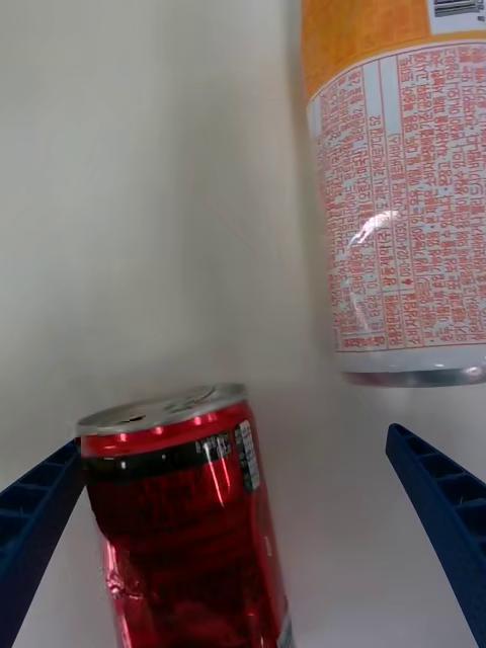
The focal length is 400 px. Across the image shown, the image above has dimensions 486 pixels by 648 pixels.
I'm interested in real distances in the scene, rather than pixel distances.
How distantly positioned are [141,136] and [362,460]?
0.149m

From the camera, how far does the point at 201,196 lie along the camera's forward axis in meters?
0.151

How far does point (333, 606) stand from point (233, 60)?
21.2 centimetres

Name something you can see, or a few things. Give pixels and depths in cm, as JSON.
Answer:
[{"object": "orange-topped can", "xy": [405, 192], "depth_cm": 10.3}, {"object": "red can", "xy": [182, 516], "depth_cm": 9.8}]

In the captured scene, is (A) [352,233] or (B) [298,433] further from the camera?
(B) [298,433]

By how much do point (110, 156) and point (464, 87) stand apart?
11.8cm

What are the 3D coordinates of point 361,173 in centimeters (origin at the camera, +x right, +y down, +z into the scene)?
(3.3, -4.1, 10.8)

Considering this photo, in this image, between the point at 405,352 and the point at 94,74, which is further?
the point at 94,74

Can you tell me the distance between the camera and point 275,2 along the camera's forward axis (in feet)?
0.502

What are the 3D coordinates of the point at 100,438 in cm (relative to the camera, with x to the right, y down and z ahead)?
(-3.5, 2.8, 9.9)

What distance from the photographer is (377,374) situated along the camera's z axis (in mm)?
108

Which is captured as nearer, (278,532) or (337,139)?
(337,139)

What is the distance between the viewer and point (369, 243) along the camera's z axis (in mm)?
108

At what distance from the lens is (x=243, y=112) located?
15.2 cm

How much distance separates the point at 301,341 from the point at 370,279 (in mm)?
48

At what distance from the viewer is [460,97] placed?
0.099m

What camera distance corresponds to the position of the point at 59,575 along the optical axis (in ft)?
0.484

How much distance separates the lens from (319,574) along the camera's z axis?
14.8 centimetres
